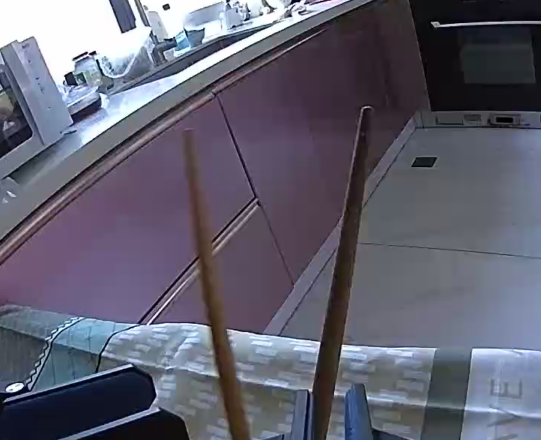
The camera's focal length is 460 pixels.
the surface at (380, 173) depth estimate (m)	1.96
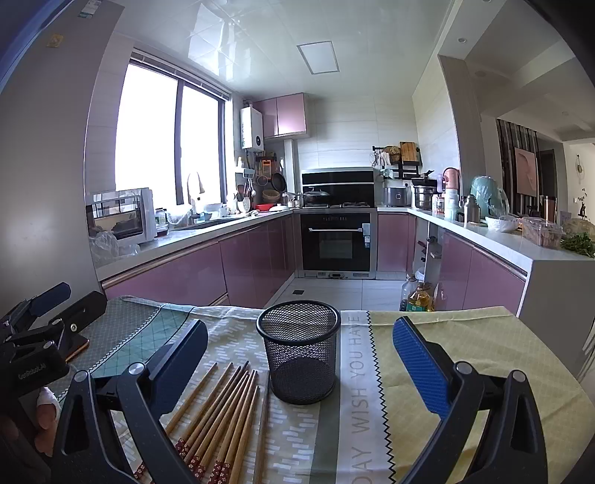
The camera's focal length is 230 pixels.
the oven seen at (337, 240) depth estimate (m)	2.42
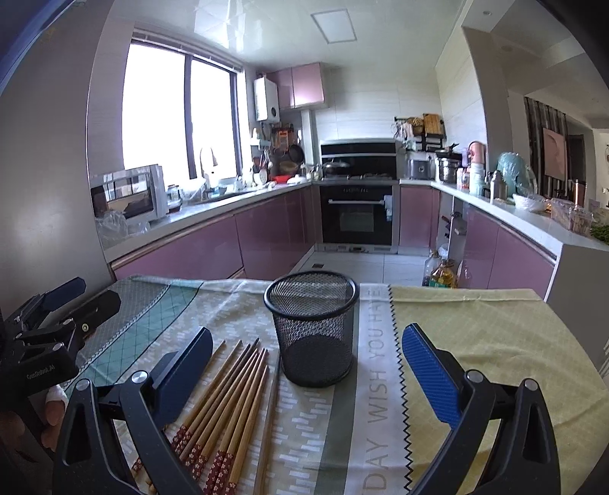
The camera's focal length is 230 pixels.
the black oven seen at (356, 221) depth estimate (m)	2.37
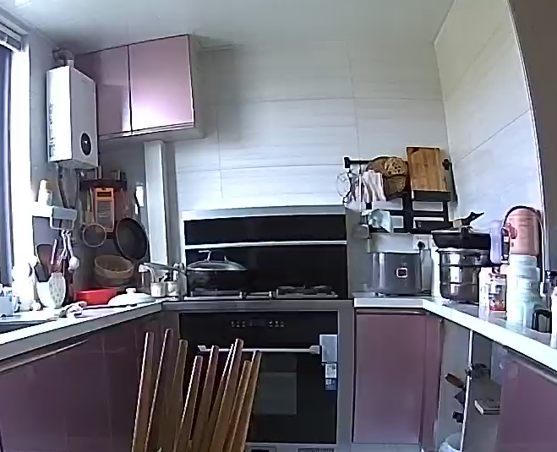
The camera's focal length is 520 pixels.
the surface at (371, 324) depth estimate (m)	2.32
